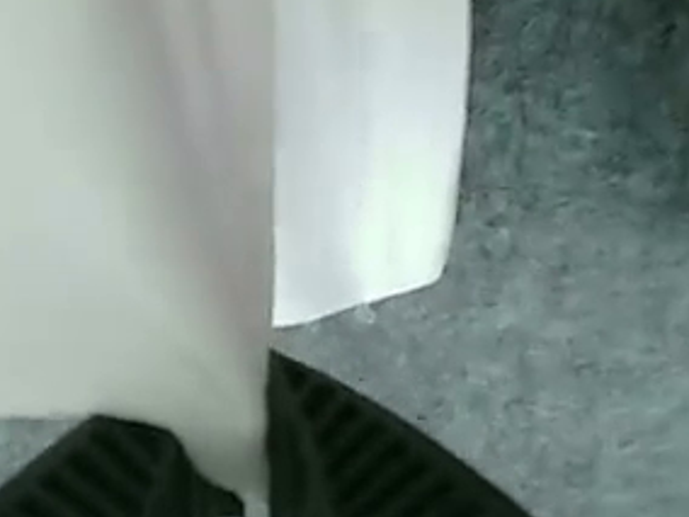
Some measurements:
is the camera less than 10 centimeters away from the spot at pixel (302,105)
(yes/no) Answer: no
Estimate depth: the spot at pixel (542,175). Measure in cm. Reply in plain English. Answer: Relative to the camera, the spot at pixel (542,175) sits at a depth of 18 centimeters.
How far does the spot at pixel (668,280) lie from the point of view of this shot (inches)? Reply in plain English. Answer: The distance from the camera to the spot at pixel (668,280) is 7 inches.
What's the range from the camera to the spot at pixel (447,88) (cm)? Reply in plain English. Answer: Measured from the camera, the spot at pixel (447,88) is 17 centimeters away.
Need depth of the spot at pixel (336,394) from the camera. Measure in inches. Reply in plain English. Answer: Along the camera's viewing axis, the spot at pixel (336,394) is 5 inches out.
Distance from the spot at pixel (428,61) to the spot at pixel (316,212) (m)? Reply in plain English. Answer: A straight line from the spot at pixel (316,212) to the spot at pixel (428,61) would be 0.03 meters long.
